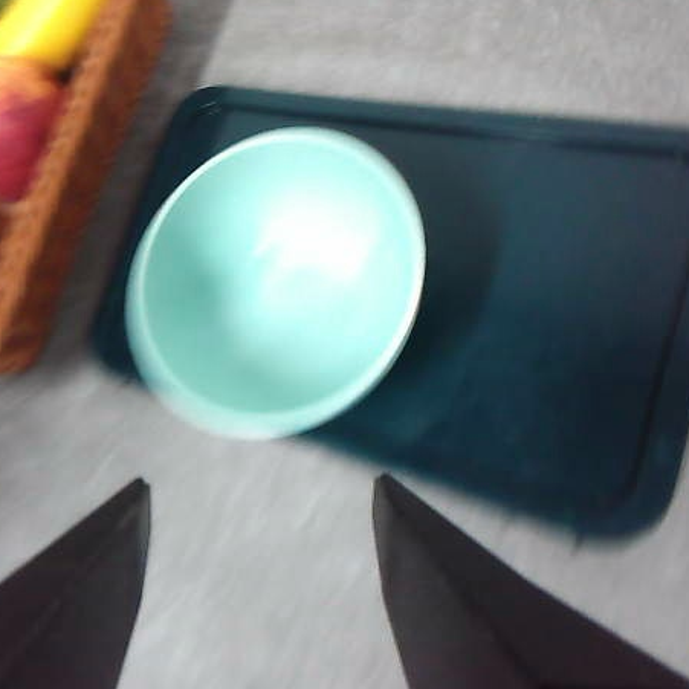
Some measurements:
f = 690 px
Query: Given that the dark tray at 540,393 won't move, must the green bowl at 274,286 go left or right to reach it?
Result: Right
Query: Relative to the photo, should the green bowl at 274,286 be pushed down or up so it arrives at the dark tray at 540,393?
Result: Down
